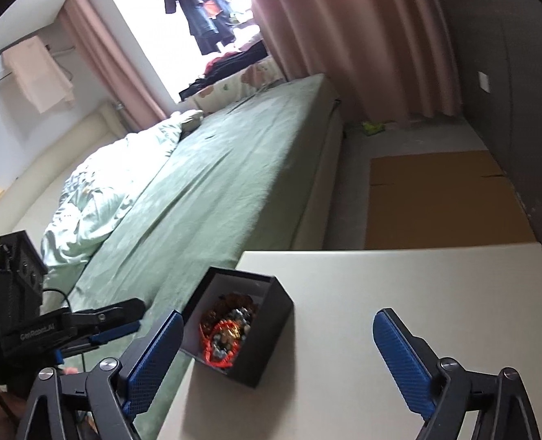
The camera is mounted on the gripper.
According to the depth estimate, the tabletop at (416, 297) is twenty-two centimetres from the camera.
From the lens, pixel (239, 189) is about fifty-eight centimetres away.
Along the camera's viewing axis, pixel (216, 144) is one hundred centimetres out.
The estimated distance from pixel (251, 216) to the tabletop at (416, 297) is thirty-four centimetres.
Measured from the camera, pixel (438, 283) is twenty-two centimetres away.
